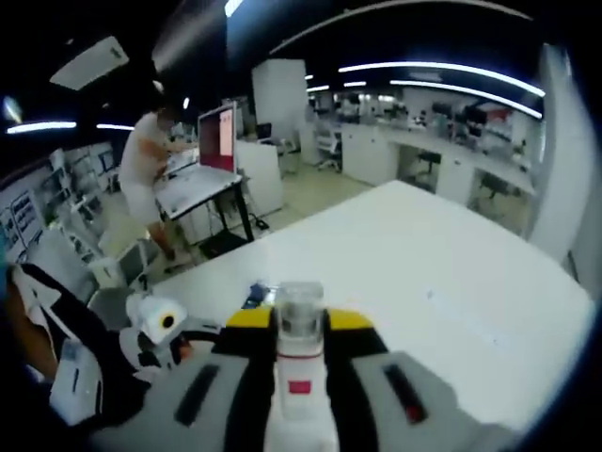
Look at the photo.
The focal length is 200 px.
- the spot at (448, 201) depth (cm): 72
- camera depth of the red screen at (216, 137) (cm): 61
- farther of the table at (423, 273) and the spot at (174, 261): spot at (174, 261)
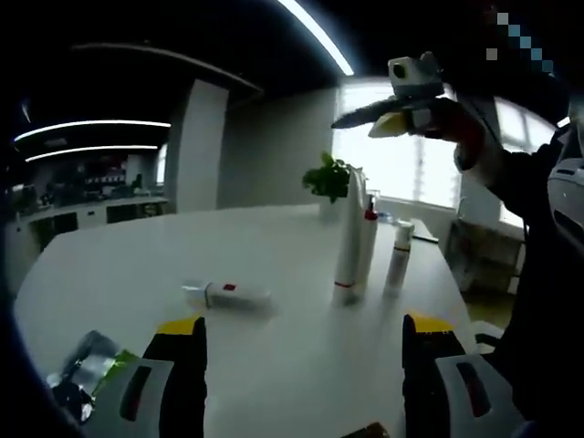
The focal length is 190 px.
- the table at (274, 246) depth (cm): 51
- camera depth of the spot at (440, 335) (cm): 7
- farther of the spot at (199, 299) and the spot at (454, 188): spot at (454, 188)
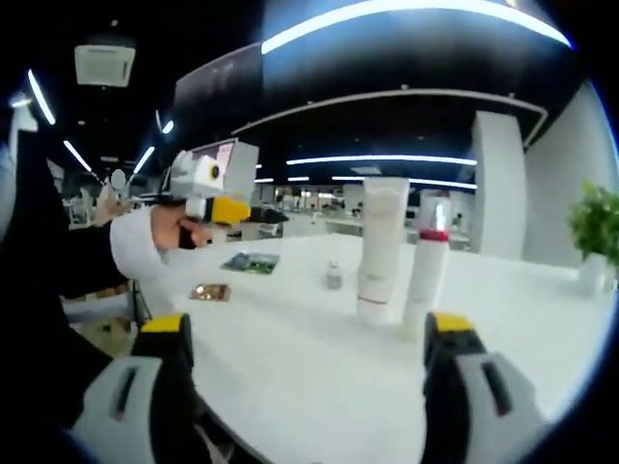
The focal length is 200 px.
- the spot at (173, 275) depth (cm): 32
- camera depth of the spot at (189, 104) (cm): 76
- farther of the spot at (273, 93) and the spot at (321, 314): spot at (273, 93)
